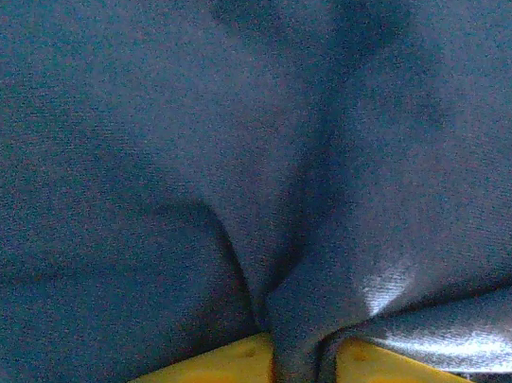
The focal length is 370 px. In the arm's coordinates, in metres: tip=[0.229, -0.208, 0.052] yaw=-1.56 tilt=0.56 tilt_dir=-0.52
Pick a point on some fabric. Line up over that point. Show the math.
Fabric: pixel (312, 168)
Going straight down, the gripper lands at: (304, 355)
Error right in the image ≈ -0.003 m
Error up in the image ≈ 0.046 m
Image right, in the arm's axes = (cos(yaw), sin(yaw)) = (cos(-1.56), sin(-1.56)) = (0.011, -1.000)
Image up, in the arm's axes = (-sin(yaw), cos(yaw)) = (1.000, 0.011)
Move = error right × image right + error up × image up = -0.003 × (0.011, -1.000) + 0.046 × (1.000, 0.011) = (0.046, 0.004) m
Target = tip + move = (0.229, -0.208) + (0.046, 0.004) = (0.275, -0.204) m
Length of the move = √(0.046² + 0.004²) = 0.046 m
Lined up before moving (within 0.02 m)? 0.046 ≥ 0.02, so no
